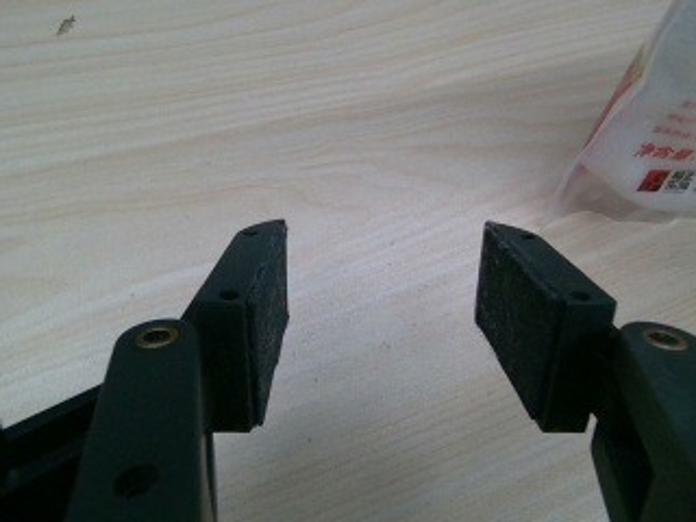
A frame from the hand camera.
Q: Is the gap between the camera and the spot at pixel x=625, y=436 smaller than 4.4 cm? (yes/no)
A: No
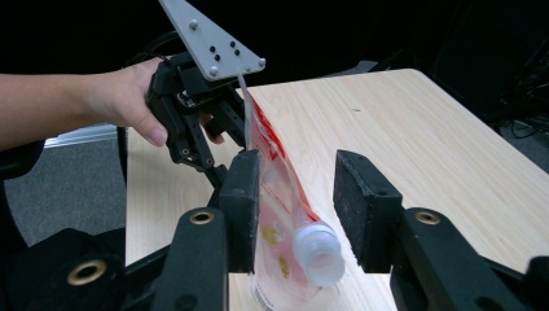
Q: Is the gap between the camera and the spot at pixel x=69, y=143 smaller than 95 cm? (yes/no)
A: No
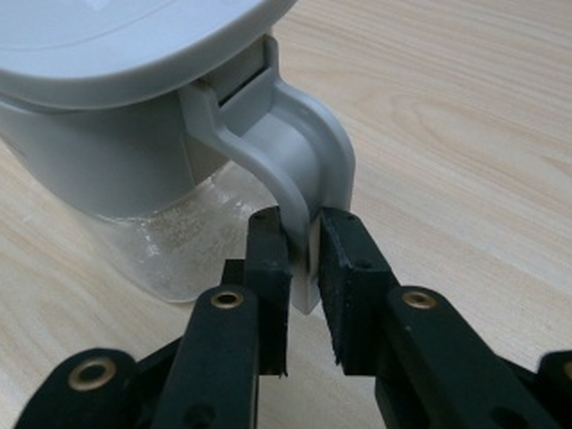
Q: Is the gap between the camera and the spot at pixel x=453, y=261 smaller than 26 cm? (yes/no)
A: Yes
